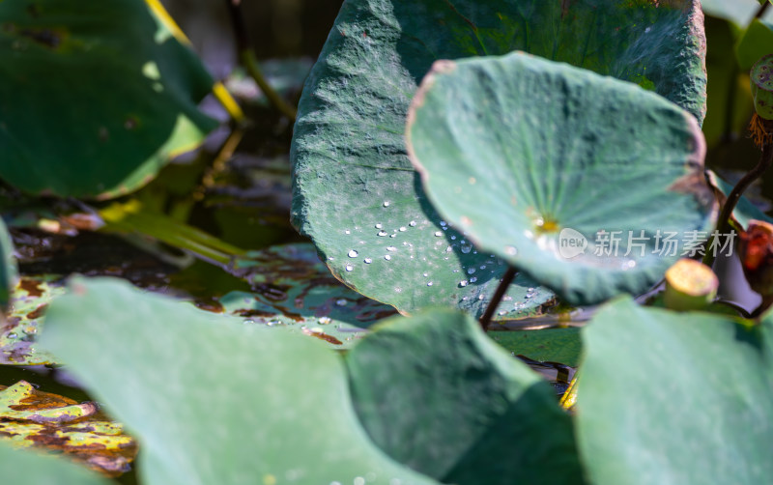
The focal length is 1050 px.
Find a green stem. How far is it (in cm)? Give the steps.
Location: (498, 298)
Endpoints: (483, 330), (513, 268)
Size in pixels = sqrt((513 - 483)^2 + (330 - 268)^2) = 69 px
Actual size ≈ 6.6 cm
Depth = focal length * actual size / size in pixels = 1050 * 6.6 / 69 = 100.4 cm
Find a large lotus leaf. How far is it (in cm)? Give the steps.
Location: (560, 171)
Endpoints: (413, 104), (702, 235)
Size in pixels = sqrt((702 - 413)^2 + (235 - 104)^2) = 317 px
Actual size ≈ 28.6 cm
Depth = focal length * actual size / size in pixels = 1050 * 28.6 / 317 = 94.7 cm
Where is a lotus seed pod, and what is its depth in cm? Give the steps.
Location: (690, 286)
Endpoints: (665, 299), (713, 272)
Size in pixels = sqrt((713 - 665)^2 + (299 - 272)^2) = 55 px
Actual size ≈ 4.9 cm
Depth = focal length * actual size / size in pixels = 1050 * 4.9 / 55 = 93.5 cm
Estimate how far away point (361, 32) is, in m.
1.288
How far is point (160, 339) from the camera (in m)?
0.810
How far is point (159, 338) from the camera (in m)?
0.810
